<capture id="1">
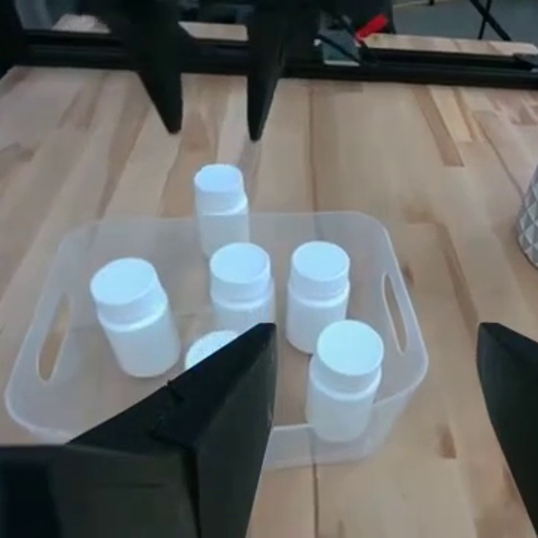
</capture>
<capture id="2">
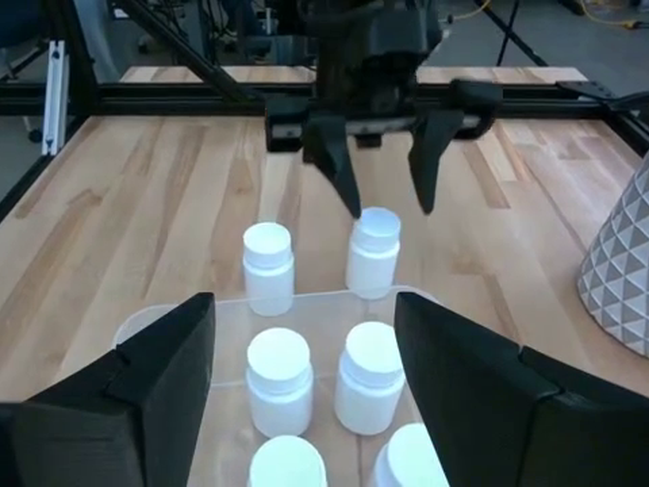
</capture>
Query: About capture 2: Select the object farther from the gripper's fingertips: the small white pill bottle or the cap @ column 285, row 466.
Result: the small white pill bottle
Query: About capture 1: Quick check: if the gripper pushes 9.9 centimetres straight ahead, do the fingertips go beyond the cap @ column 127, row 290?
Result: no
